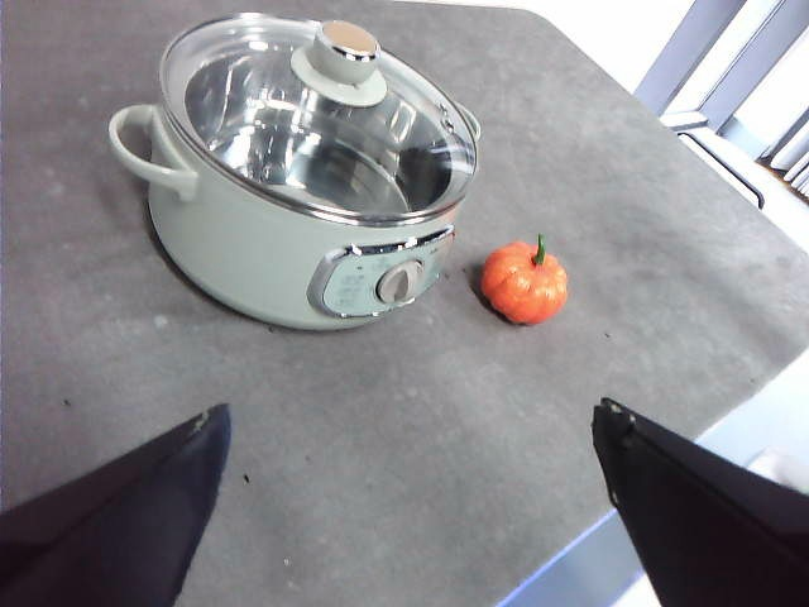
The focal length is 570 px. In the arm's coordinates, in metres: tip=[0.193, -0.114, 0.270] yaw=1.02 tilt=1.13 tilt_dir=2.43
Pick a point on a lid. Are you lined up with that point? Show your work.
Lid: pixel (344, 98)
Where the gripper would land if it went straight down: below the picture
Error right in the picture ≈ -0.020 m
Error up in the picture ≈ 0.300 m
Picture right, in the arm's axes = (cos(yaw), sin(yaw)) = (cos(1.02), sin(1.02)) = (0.523, 0.852)
Picture up, in the arm's axes = (-sin(yaw), cos(yaw)) = (-0.852, 0.523)
Move = error right × picture right + error up × picture up = -0.020 × (0.523, 0.852) + 0.300 × (-0.852, 0.523) = (-0.266, 0.140) m
Target = tip + move = (0.193, -0.114) + (-0.266, 0.140) = (-0.073, 0.026) m
Distance to move = √((-0.266)² + 0.140²) = 0.301 m
Lined up (within 0.02 m)? 0.301 ≥ 0.02, so no
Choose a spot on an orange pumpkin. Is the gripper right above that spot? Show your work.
Orange pumpkin: pixel (523, 283)
Where the gripper would land if it went straight down: below the picture
Error right in the picture ≈ 0.179 m
Error up in the picture ≈ 0.303 m
Picture right, in the arm's axes = (cos(yaw), sin(yaw)) = (cos(1.02), sin(1.02)) = (0.523, 0.852)
Picture up, in the arm's axes = (-sin(yaw), cos(yaw)) = (-0.852, 0.523)
Move = error right × picture right + error up × picture up = 0.179 × (0.523, 0.852) + 0.303 × (-0.852, 0.523) = (-0.165, 0.311) m
Target = tip + move = (0.193, -0.114) + (-0.165, 0.311) = (0.028, 0.197) m
Distance to move = √((-0.165)² + 0.311²) = 0.352 m
Lined up (within 0.02 m)? 0.352 ≥ 0.02, so no
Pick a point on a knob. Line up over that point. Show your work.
Knob: pixel (397, 285)
Where the gripper would land if it went straight down: below the picture
Error right in the picture ≈ 0.047 m
Error up in the picture ≈ 0.224 m
Picture right, in the arm's axes = (cos(yaw), sin(yaw)) = (cos(1.02), sin(1.02)) = (0.523, 0.852)
Picture up, in the arm's axes = (-sin(yaw), cos(yaw)) = (-0.852, 0.523)
Move = error right × picture right + error up × picture up = 0.047 × (0.523, 0.852) + 0.224 × (-0.852, 0.523) = (-0.166, 0.157) m
Target = tip + move = (0.193, -0.114) + (-0.166, 0.157) = (0.027, 0.043) m
Distance to move = √((-0.166)² + 0.157²) = 0.228 m
Already lined up (within 0.02 m)? 0.228 ≥ 0.02, so no
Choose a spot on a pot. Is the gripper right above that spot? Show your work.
Pot: pixel (310, 170)
Where the gripper would land if it went straight down: below the picture
Error right in the picture ≈ -0.030 m
Error up in the picture ≈ 0.382 m
Picture right, in the arm's axes = (cos(yaw), sin(yaw)) = (cos(1.02), sin(1.02)) = (0.523, 0.852)
Picture up, in the arm's axes = (-sin(yaw), cos(yaw)) = (-0.852, 0.523)
Move = error right × picture right + error up × picture up = -0.030 × (0.523, 0.852) + 0.382 × (-0.852, 0.523) = (-0.341, 0.174) m
Target = tip + move = (0.193, -0.114) + (-0.341, 0.174) = (-0.148, 0.060) m
Distance to move = √((-0.341)² + 0.174²) = 0.383 m
Lined up (within 0.02 m)? 0.383 ≥ 0.02, so no
